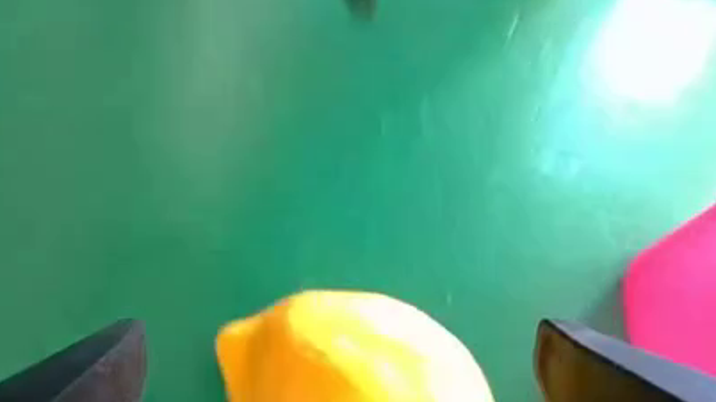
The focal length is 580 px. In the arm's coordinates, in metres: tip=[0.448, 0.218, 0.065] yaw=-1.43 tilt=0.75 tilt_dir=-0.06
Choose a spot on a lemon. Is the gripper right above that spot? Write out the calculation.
Lemon: pixel (357, 397)
Spot straight below the gripper: (346, 363)
Gap right in the image ≈ 0.002 m
Gap up in the image ≈ -0.006 m
Image right, in the arm's axes = (cos(yaw), sin(yaw)) = (cos(-1.43), sin(-1.43)) = (0.140, -0.990)
Image up, in the arm's axes = (-sin(yaw), cos(yaw)) = (0.990, 0.140)
Move = gap right · image right + gap up · image up = 0.002 · (0.140, -0.990) + (-0.006) · (0.990, 0.140) = (-0.006, -0.003) m
New position = tip + move = (0.448, 0.218) + (-0.006, -0.003) = (0.442, 0.215) m
Distance to move = √((-0.006)² + (-0.003)²) = 0.007 m
Lined up (within 0.02 m)? 0.007 < 0.02, so yes
